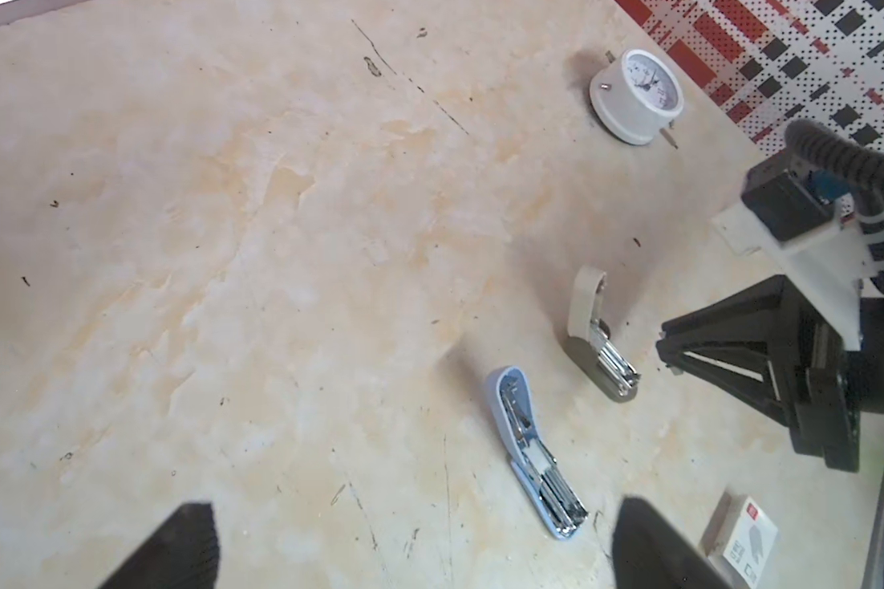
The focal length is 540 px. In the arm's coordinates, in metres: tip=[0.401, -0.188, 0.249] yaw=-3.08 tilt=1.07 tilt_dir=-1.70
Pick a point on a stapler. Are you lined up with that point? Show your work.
Stapler: pixel (532, 456)
Going straight down, the gripper lands at: (260, 580)
Error right in the picture ≈ 0.163 m
Error up in the picture ≈ 0.064 m
Picture right, in the arm's axes = (cos(yaw), sin(yaw)) = (cos(-3.08), sin(-3.08)) = (-0.998, -0.062)
Picture up, in the arm's axes = (-sin(yaw), cos(yaw)) = (0.062, -0.998)
Move = error right · picture right + error up · picture up = 0.163 · (-0.998, -0.062) + 0.064 · (0.062, -0.998) = (-0.159, -0.074) m
Target = tip + move = (0.401, -0.188) + (-0.159, -0.074) = (0.242, -0.262) m
Distance to move = √((-0.159)² + (-0.074)²) = 0.175 m
Lined up (within 0.02 m)? 0.175 ≥ 0.02, so no
